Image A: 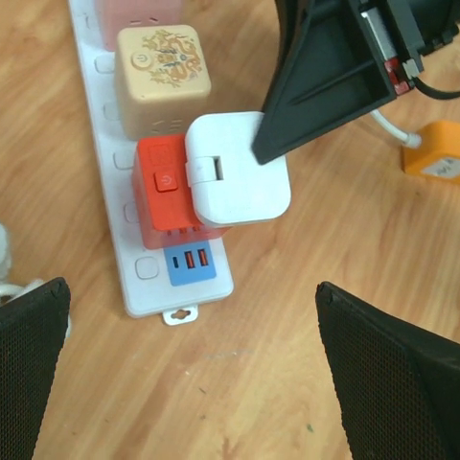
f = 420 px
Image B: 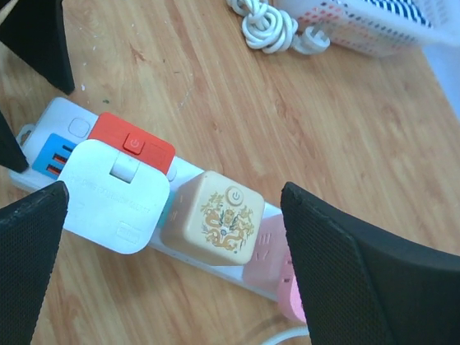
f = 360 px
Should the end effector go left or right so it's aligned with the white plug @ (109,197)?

left

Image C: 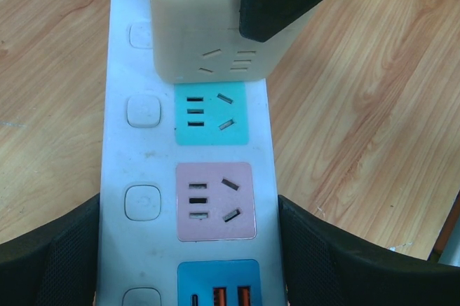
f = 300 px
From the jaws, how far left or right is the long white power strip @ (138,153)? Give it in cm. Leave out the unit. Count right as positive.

-2.4

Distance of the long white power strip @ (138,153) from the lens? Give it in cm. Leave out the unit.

13.2

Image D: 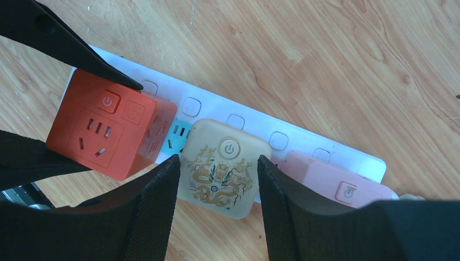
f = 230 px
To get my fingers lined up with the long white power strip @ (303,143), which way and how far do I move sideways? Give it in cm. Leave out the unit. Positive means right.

7.3

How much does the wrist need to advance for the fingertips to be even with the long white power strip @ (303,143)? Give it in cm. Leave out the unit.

4.1

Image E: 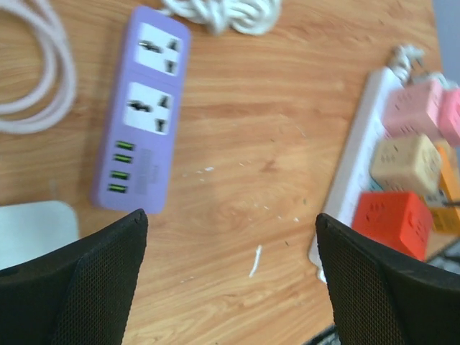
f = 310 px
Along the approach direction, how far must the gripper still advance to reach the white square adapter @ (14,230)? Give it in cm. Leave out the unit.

1.5

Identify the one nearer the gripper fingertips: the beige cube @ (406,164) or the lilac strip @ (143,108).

lilac strip

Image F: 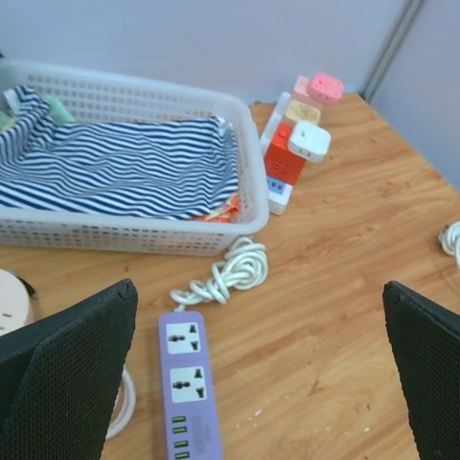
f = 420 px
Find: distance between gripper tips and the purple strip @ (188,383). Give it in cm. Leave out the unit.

29.7

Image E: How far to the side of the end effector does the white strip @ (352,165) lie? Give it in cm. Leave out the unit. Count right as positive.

14.7

